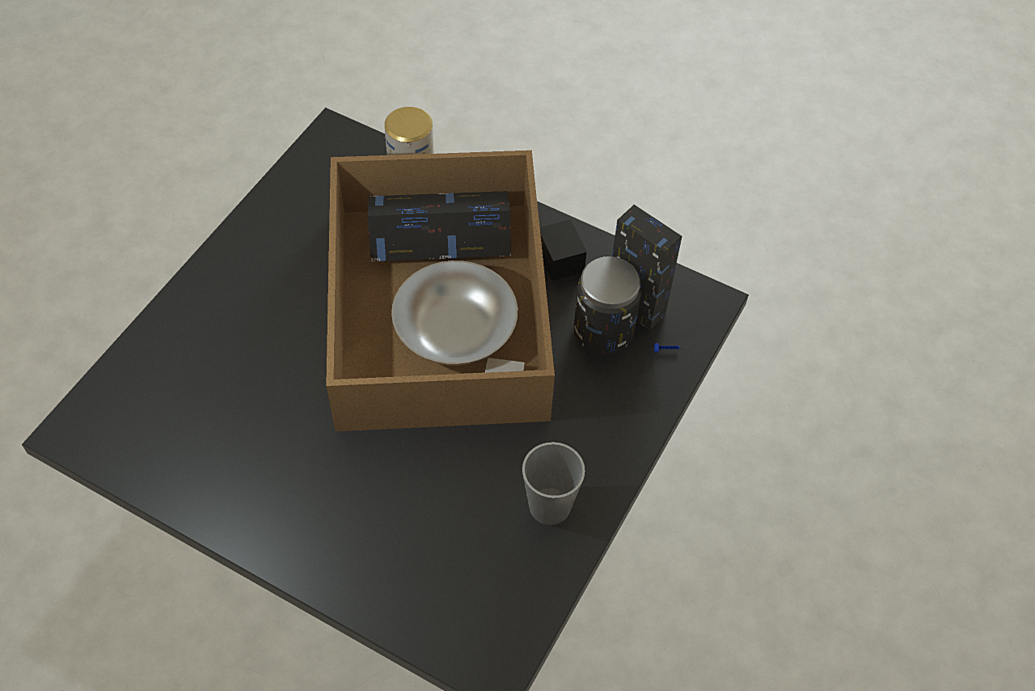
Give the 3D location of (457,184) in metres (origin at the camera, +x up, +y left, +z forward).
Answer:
(0.247, 0.092, 1.894)

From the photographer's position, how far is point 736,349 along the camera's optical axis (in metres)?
2.86

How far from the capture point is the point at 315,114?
10.638 ft

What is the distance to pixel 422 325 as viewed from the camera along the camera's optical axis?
1810 mm

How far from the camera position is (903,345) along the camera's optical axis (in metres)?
2.88

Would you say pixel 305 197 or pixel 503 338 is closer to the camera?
pixel 503 338

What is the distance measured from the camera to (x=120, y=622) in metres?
2.46

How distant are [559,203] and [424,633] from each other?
170.7 cm

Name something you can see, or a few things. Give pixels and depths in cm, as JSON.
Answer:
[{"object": "jar", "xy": [607, 305], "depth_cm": 169.7}, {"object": "box", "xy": [648, 260], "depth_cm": 170.9}]

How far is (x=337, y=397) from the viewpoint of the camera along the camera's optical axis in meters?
1.64

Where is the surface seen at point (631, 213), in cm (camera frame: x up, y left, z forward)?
(18.2, -15.7, 170.5)

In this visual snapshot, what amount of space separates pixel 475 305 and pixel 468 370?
110 millimetres

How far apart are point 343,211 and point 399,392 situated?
395 mm

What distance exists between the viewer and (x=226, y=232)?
1.91 m

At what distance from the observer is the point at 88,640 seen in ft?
8.02

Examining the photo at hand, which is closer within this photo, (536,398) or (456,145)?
(536,398)

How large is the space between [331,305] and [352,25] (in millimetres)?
1942

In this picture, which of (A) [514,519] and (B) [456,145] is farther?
(B) [456,145]
